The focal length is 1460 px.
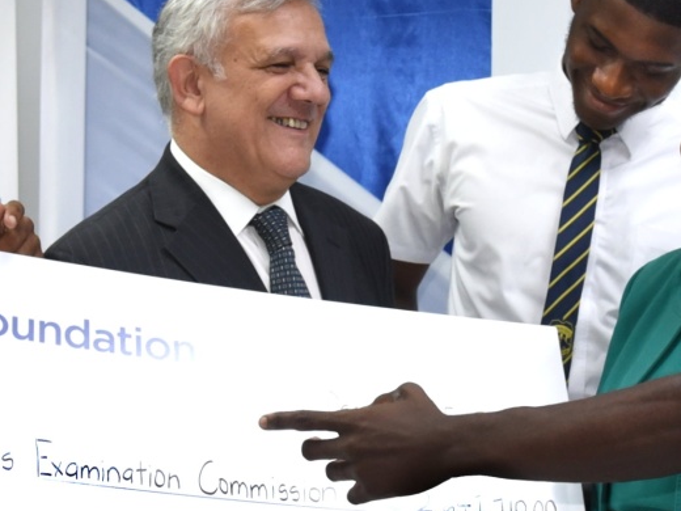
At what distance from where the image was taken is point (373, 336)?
7.36 feet

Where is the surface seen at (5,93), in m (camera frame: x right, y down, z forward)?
(-1.18, -0.57, 5.25)

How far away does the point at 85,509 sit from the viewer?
202 centimetres

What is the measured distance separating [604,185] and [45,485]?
1.62 metres

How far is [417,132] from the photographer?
347 cm

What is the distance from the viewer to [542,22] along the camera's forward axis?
4.05 m

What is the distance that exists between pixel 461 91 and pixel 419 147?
0.54ft

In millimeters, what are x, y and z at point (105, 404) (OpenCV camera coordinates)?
(-335, 212, 2088)

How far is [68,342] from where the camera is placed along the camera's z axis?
2115 millimetres

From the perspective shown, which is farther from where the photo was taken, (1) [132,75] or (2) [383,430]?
(1) [132,75]

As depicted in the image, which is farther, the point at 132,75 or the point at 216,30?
the point at 132,75

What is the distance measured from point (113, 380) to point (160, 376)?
0.07m

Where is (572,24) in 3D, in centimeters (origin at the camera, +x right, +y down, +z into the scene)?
(51, -50, 318)

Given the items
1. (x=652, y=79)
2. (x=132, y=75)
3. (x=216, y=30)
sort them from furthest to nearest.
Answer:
(x=132, y=75) → (x=652, y=79) → (x=216, y=30)

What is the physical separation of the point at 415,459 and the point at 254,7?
928 mm

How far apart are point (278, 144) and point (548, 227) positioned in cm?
93

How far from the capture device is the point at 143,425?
6.87 ft

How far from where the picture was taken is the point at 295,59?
255cm

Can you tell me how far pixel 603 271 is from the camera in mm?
3161

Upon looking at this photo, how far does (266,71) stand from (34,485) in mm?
866

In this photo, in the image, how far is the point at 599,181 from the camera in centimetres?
322

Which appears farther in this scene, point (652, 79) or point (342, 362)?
point (652, 79)

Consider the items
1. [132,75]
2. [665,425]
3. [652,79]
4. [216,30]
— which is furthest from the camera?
[132,75]
